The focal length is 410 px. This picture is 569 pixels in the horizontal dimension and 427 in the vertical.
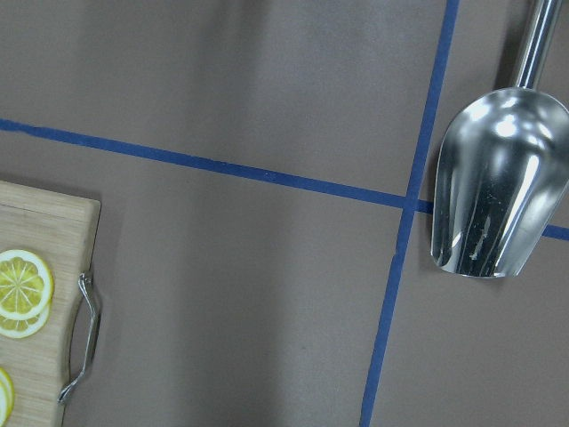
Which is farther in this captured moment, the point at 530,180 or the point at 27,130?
the point at 27,130

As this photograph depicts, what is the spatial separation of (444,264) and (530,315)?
0.086 m

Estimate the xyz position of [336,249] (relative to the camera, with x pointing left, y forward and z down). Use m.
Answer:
(-0.043, 0.349, 0.032)

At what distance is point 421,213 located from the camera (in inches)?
13.53

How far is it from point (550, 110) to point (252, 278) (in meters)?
0.263

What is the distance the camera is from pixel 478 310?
1.123ft

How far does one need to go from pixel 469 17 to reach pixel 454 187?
0.143 metres

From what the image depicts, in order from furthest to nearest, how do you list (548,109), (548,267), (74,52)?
(74,52)
(548,267)
(548,109)

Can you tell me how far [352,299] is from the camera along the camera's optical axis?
0.349 metres

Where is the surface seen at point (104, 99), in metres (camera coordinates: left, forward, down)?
(0.158, 0.359, -0.099)

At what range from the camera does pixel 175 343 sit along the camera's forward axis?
360 mm

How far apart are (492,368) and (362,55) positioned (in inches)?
11.16

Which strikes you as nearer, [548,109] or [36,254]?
[548,109]

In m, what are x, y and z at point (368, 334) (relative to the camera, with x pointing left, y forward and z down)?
(-0.070, 0.349, 0.104)

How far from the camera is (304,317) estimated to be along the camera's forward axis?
35.2 centimetres

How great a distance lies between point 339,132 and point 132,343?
0.845ft

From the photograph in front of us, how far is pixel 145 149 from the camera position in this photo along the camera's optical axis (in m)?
0.357

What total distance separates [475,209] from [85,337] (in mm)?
345

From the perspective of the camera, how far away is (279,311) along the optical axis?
1.159 feet

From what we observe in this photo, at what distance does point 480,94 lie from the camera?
0.338 metres

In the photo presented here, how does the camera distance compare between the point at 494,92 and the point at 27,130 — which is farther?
the point at 27,130

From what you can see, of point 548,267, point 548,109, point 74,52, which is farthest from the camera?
point 74,52

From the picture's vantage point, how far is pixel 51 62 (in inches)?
14.22
